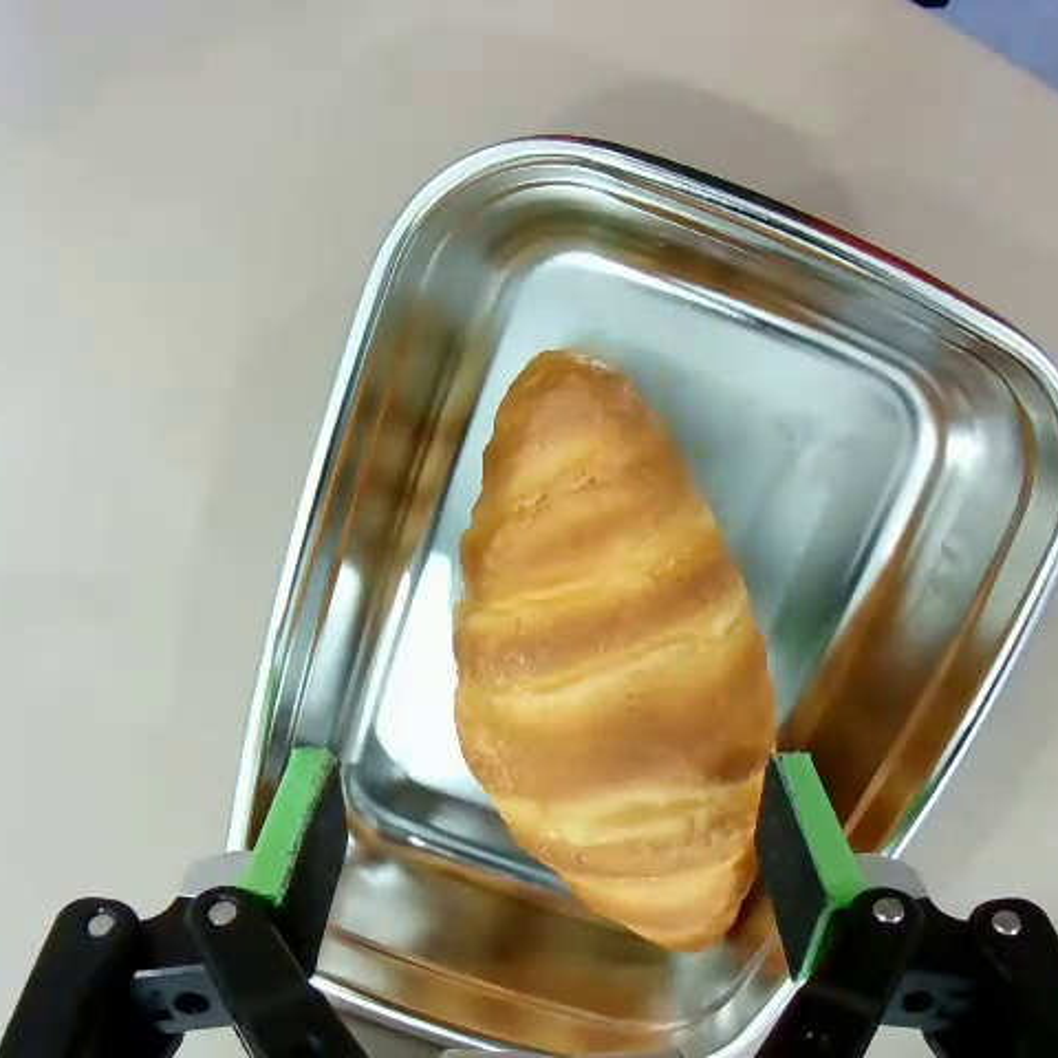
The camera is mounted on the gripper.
Question: How much is the width of the bread? Reply in plain English.
Answer: roughly 6.2 cm

Question: Estimate depth: the shiny steel tray. Reply in plain English.
Answer: Close to 16.2 cm.

